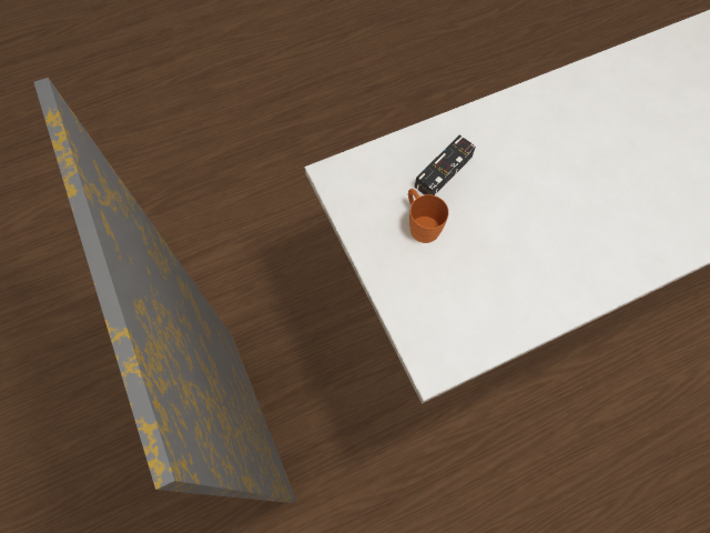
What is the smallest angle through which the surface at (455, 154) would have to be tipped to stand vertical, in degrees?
89 deg
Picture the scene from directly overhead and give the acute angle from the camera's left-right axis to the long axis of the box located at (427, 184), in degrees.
47 deg
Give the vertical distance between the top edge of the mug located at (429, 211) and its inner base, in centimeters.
7.5 cm
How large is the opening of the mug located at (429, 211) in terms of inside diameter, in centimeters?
7.3 cm
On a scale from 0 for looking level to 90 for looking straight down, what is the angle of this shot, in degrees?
66 deg
